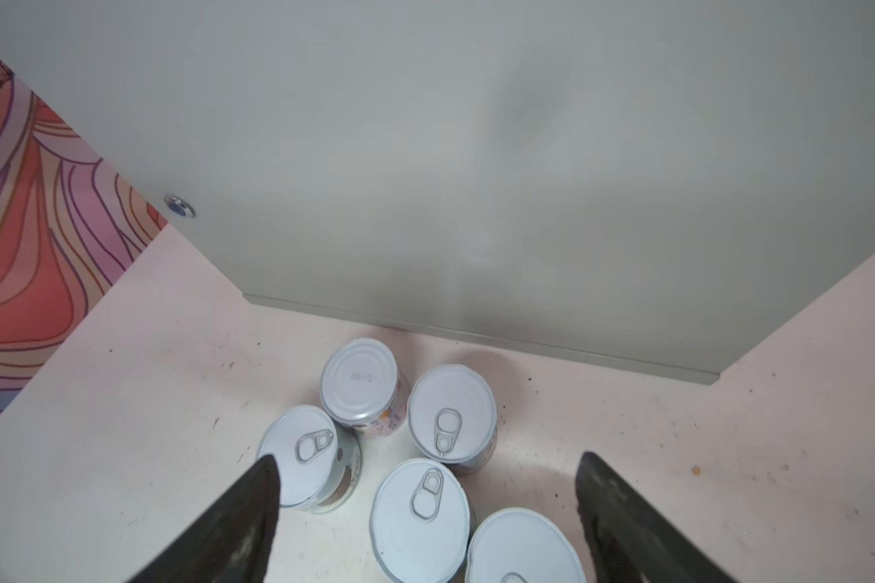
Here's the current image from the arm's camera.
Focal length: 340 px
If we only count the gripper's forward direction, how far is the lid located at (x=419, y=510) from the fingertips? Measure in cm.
8.9 cm

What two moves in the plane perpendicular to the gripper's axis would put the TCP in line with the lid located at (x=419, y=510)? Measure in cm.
right by 0.1 cm, down by 16.6 cm

